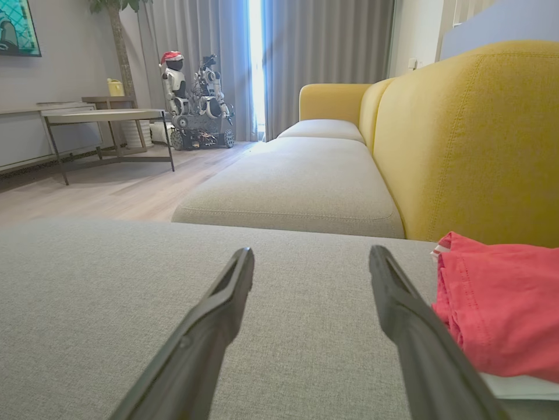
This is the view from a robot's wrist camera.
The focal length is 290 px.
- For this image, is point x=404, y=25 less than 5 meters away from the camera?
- yes
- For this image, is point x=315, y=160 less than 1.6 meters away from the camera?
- yes
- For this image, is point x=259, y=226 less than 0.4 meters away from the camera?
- no
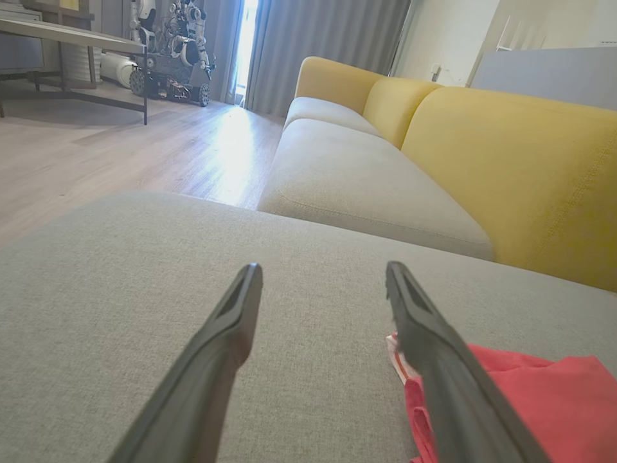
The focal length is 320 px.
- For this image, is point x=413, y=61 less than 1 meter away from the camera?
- no
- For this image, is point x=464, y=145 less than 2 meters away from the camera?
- yes
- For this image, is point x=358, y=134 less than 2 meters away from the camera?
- yes
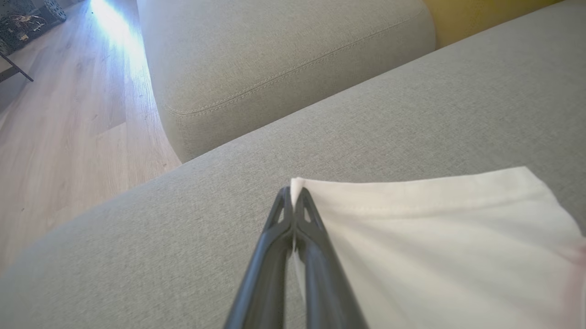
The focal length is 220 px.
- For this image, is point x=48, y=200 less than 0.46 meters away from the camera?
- no
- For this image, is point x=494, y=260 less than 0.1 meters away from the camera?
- no
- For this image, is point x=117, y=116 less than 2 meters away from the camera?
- yes
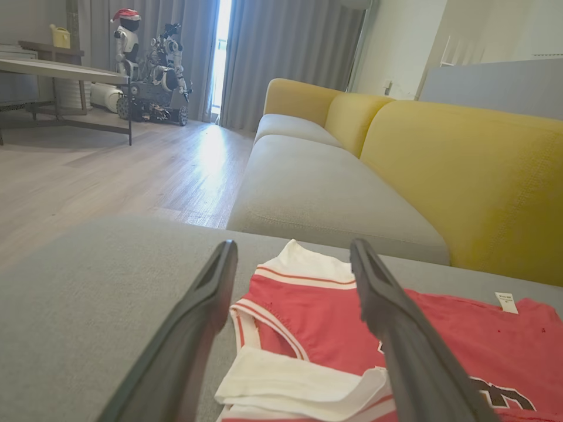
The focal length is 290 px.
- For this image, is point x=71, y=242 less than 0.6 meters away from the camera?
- yes
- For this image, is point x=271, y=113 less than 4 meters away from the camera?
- yes
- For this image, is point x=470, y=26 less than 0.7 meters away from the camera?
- no
